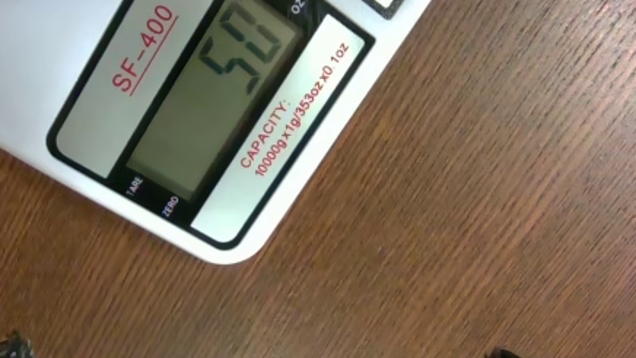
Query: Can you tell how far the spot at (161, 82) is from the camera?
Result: About 11.3 centimeters
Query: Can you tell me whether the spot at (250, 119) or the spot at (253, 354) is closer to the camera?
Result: The spot at (250, 119)
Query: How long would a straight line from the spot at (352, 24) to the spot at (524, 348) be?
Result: About 12.2 centimeters
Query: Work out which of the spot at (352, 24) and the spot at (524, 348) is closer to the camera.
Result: The spot at (352, 24)
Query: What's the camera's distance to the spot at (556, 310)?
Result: About 16.4 centimeters
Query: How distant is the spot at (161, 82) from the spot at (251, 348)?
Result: About 8.9 centimeters
